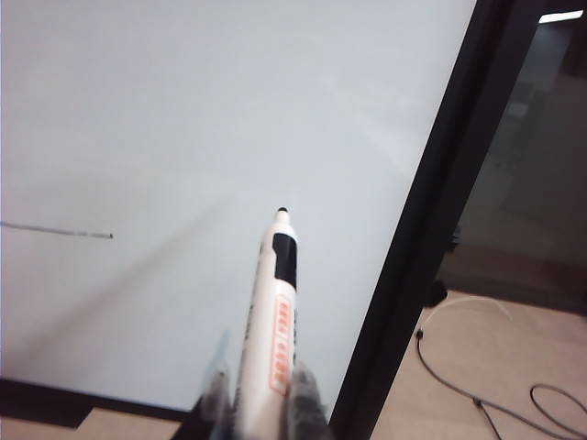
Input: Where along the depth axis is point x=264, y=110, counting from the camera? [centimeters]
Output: Looking through the camera, point x=264, y=110 is about 28.8 centimeters away.
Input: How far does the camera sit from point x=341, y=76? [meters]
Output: The distance from the camera to point x=341, y=76 is 0.278 meters.
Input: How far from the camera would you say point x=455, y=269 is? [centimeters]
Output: Point x=455, y=269 appears at a camera distance of 257.9 centimeters.
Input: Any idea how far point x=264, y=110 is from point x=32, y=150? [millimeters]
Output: In the real scene, point x=264, y=110 and point x=32, y=150 are separated by 173 millimeters, point to point.
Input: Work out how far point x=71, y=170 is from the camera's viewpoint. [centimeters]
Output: The depth of point x=71, y=170 is 31.0 centimeters.
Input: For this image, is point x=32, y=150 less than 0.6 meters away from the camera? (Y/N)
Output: Y
